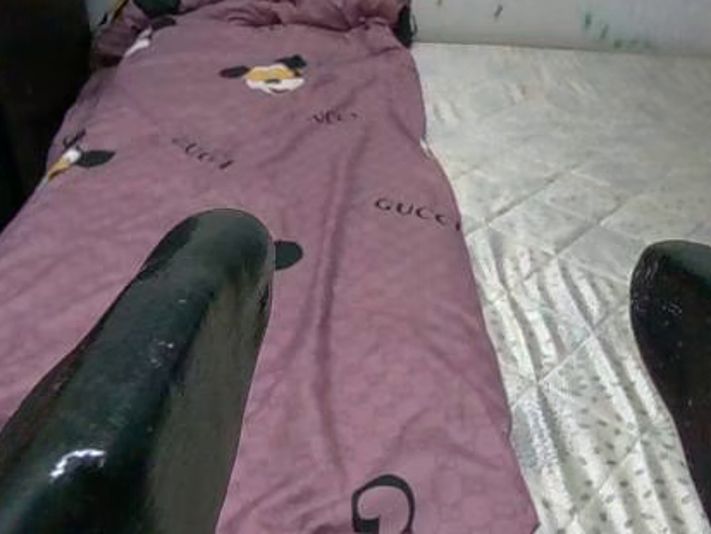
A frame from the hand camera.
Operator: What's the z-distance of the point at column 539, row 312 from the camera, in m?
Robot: 0.685 m
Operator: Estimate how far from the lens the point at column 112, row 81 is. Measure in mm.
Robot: 1082 mm
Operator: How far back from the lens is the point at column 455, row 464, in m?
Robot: 0.490 m
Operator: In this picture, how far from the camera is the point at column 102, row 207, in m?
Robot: 0.782 m
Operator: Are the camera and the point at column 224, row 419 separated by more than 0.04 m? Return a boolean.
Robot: true
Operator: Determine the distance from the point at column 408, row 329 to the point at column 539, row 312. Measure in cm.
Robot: 15.5 cm
